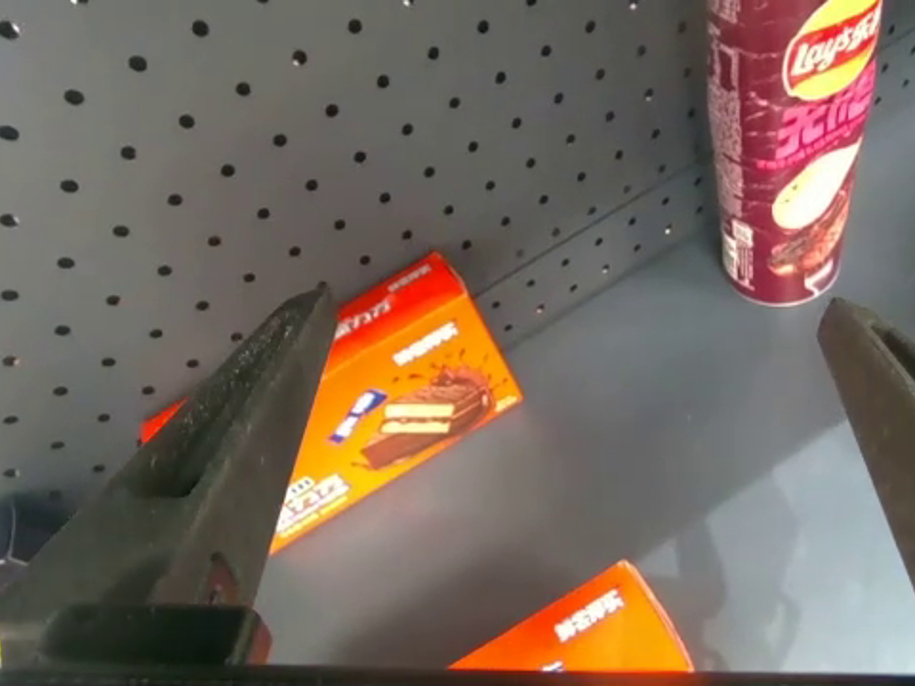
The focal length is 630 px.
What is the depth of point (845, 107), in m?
0.280
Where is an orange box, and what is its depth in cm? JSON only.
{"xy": [395, 389], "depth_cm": 32.5}
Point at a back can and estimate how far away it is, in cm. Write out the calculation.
Position in the image: (793, 155)
Edges: (713, 153), (858, 153)
Apparent size = 858 − 713 = 145 px
Physical size ≈ 6.8 cm
Distance = focal length × physical size ÷ apparent size = 630 × 6.8 ÷ 145 = 29.5 cm
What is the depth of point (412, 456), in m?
0.367
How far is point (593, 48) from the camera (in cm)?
30.2
